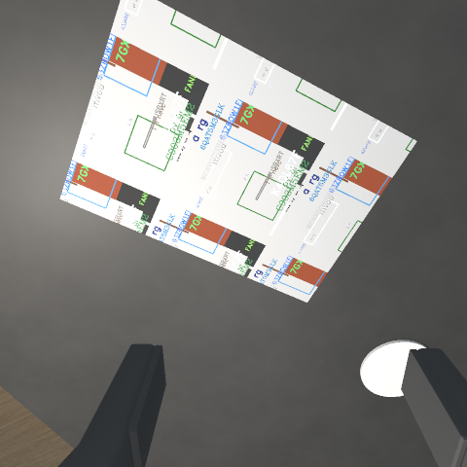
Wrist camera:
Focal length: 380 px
Input: What's the depth of the coaster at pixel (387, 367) in this frame? Use a full sentence.
Output: The scene depth at the coaster is 483 mm.
Input: From the wrist camera, does the sheet of paper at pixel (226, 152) show up left or right of the gripper? Use a full sentence.
Output: Relative to my fingers, the sheet of paper is on my left.
Input: How long is a straight line from the fingertips to the spot at pixel (443, 296)? Use a full sentence.
Output: Distance from the claw tips to the spot at pixel (443, 296) is estimated at 418 mm.
Input: Is the target, the coaster, left or right of where the fingers are? Use a full sentence.
Output: To center on the coaster, the arm must translate right.
Input: can u tell if the spot at pixel (309, 274) is left or right of gripper
Use a full sentence.
Output: To center on the spot at pixel (309, 274), the arm must translate right.
